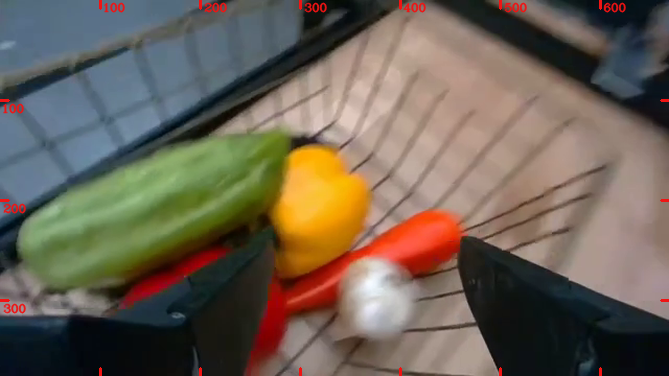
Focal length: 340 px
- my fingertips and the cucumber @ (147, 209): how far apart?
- Around 10.3 cm, I'd say.
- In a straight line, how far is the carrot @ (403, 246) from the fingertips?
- 13.4 cm away.
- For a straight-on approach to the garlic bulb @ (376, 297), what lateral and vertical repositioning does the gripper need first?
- Shift it 1.2 cm right and 6.9 cm down.
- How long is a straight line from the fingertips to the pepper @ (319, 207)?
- 10.4 cm, roughly.
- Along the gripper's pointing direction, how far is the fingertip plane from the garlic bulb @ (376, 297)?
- About 6.7 cm.
